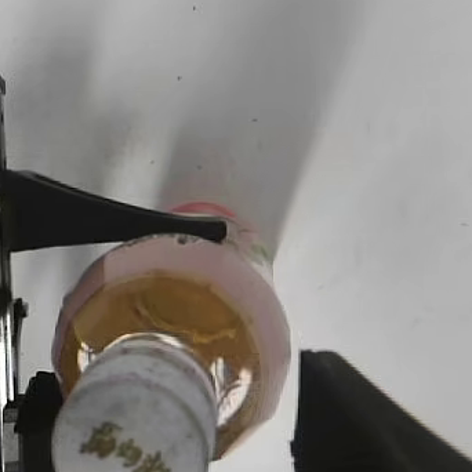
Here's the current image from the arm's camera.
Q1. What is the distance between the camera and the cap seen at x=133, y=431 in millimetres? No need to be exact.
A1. about 117mm

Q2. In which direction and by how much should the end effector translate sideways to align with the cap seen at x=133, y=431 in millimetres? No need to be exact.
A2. left: 2mm

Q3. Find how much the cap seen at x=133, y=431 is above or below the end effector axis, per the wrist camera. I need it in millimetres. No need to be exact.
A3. down: 2mm

